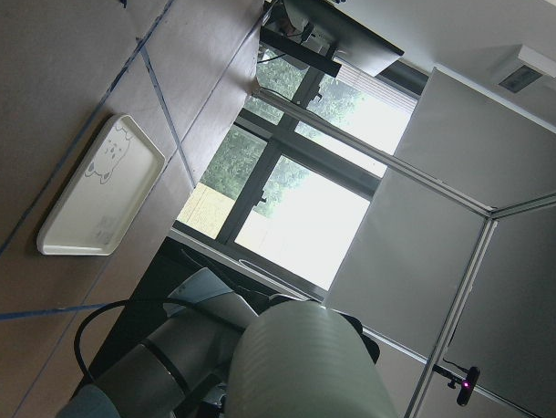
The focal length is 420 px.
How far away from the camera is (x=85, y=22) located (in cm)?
42.9

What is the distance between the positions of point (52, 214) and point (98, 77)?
187 millimetres

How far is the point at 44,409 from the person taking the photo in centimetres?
97.9

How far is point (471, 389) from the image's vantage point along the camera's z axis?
4.057ft

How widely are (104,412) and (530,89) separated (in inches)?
115.75

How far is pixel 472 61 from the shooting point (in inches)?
103.71

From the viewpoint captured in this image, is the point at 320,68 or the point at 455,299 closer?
the point at 320,68

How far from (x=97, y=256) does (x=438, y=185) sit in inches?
42.55

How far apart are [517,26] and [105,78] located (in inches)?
95.16

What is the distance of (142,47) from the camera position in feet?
1.862

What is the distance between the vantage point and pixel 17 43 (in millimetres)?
358

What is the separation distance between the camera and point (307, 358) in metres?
0.131

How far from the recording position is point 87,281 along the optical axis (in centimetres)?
83.0

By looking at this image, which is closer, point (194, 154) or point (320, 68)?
point (194, 154)

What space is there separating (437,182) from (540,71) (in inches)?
59.07

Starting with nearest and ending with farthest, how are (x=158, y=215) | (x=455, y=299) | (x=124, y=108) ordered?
(x=124, y=108) → (x=158, y=215) → (x=455, y=299)

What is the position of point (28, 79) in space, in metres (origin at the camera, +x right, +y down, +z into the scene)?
(-0.230, -0.119, 0.392)

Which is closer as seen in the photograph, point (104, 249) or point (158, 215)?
point (104, 249)

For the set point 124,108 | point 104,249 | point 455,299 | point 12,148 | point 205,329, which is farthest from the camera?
point 455,299

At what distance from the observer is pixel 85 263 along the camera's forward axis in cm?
76.6

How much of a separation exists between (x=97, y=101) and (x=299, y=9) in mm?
696

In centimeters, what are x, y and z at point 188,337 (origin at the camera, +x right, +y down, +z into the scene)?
(-10.0, 14.2, 47.2)

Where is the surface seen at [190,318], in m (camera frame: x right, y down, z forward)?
(-0.100, 0.126, 0.490)
